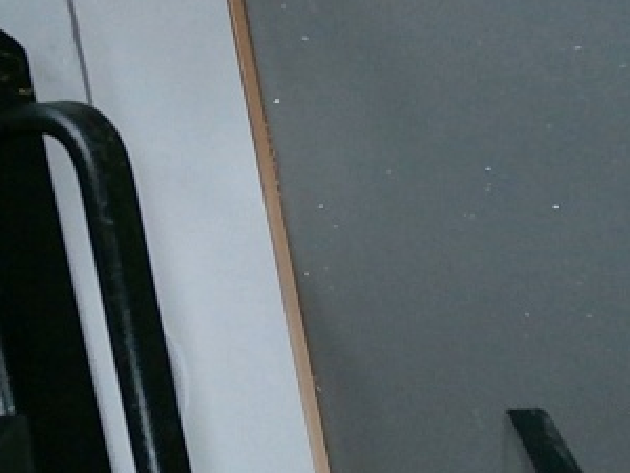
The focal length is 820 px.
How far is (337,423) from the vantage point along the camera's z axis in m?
0.357

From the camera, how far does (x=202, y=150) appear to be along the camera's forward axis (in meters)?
0.290

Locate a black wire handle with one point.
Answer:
(116, 339)

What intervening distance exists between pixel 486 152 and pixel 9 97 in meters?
0.181

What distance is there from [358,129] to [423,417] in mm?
121

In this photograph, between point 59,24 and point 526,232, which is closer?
point 59,24

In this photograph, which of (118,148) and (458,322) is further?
(458,322)

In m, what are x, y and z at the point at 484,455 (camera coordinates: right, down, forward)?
(0.068, 0.087, 0.337)

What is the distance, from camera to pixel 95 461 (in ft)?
0.718

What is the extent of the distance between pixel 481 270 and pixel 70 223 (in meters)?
0.168

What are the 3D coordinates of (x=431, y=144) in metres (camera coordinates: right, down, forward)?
(0.046, -0.037, 0.318)

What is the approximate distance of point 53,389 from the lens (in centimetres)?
20.6

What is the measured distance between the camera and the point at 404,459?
0.349 m

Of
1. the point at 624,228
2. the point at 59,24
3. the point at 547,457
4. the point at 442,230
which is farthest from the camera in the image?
the point at 442,230

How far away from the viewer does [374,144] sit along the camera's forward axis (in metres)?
0.326

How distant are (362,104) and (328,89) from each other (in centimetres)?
1.5

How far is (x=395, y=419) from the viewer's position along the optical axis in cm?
34.7

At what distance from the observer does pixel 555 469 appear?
0.426ft
